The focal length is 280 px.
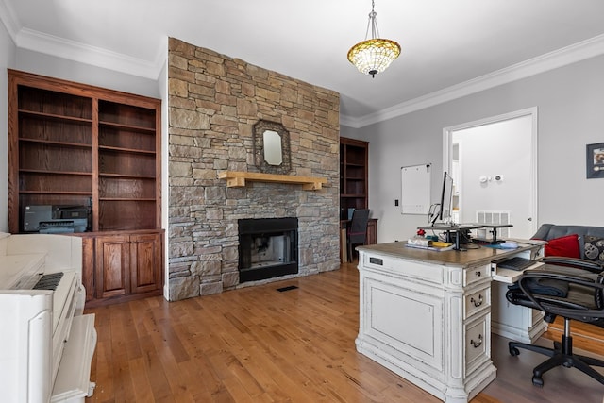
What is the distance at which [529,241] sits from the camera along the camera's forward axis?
2412mm

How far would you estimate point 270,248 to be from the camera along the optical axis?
4223 mm

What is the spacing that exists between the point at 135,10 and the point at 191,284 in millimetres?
2911

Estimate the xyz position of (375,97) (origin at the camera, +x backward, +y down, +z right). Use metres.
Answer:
(-5.00, -1.86, 1.31)

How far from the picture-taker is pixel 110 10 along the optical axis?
271 centimetres

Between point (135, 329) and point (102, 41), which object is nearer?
point (135, 329)

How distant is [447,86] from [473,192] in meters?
2.39

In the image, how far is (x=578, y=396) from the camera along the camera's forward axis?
1.59 metres

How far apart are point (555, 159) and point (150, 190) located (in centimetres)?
535

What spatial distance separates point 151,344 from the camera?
2.22m

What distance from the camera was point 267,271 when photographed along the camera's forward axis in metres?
3.94

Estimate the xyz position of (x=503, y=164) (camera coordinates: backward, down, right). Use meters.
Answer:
(-5.32, -0.70, 3.84)

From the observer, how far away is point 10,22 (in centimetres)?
280

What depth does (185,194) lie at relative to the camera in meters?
3.27

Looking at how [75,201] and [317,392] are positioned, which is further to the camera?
[75,201]

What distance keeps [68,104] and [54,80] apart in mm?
464

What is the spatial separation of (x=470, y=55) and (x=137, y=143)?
453cm

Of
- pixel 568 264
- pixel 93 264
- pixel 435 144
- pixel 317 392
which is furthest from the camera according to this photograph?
pixel 435 144

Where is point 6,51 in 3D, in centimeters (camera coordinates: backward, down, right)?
(-277, -149, -293)

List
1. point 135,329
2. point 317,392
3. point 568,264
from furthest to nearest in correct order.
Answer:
point 135,329 > point 568,264 > point 317,392

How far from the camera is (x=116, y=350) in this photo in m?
2.12

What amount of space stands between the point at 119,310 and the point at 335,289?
2461mm

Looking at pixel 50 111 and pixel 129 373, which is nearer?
pixel 129 373
